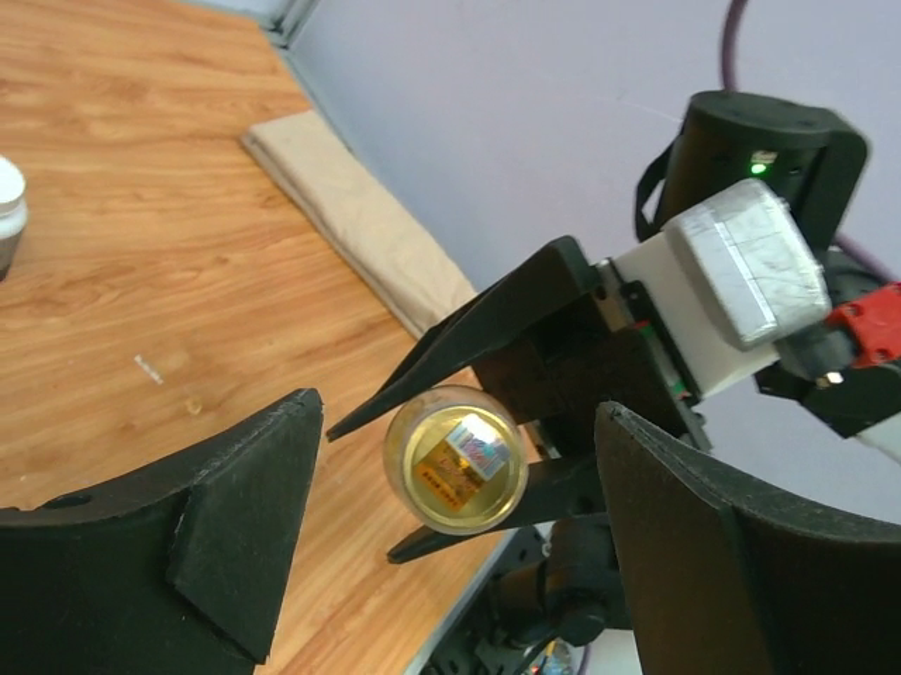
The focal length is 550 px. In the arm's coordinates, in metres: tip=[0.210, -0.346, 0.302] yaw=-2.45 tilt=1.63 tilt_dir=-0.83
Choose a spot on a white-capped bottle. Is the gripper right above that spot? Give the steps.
White-capped bottle: at (14, 211)
Going straight down, the gripper lands at: (404, 446)
Gap right in the image ≈ -0.161 m
Gap up in the image ≈ 0.177 m
Image right, in the arm's axes = (cos(yaw), sin(yaw)) = (cos(-2.45), sin(-2.45)) = (-0.770, -0.638)
Image up, in the arm's axes = (-sin(yaw), cos(yaw)) = (0.638, -0.770)
Move = gap right · image right + gap up · image up = -0.161 · (-0.770, -0.638) + 0.177 · (0.638, -0.770) = (0.237, -0.034) m
Target = tip + move = (0.210, -0.346) + (0.237, -0.034) = (0.447, -0.380) m
Length of the move = √(0.237² + (-0.034)²) = 0.239 m
Lined up (within 0.02 m)? 0.239 ≥ 0.02, so no
